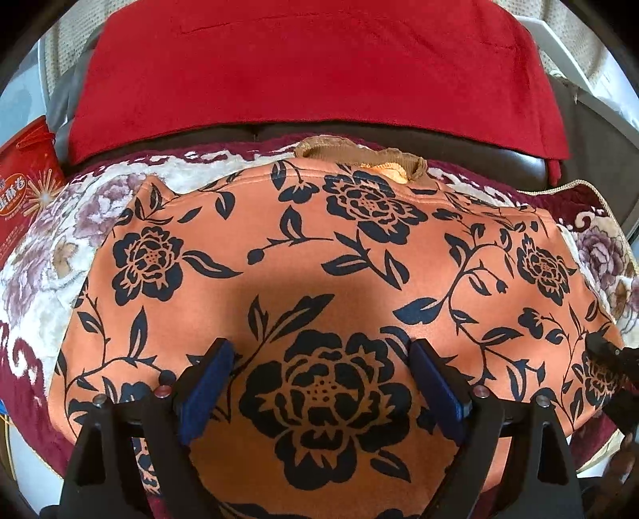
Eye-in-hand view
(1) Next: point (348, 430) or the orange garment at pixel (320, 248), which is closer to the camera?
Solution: point (348, 430)
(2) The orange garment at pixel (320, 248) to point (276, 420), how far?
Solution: 9.5 centimeters
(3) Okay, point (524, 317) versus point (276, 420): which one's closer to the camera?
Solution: point (276, 420)
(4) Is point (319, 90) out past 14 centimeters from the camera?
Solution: yep
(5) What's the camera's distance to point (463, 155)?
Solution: 36.6 centimeters
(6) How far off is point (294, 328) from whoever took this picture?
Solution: 11.6 centimeters
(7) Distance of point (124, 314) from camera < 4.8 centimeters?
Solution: nope
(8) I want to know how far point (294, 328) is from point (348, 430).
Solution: 5.5 centimeters
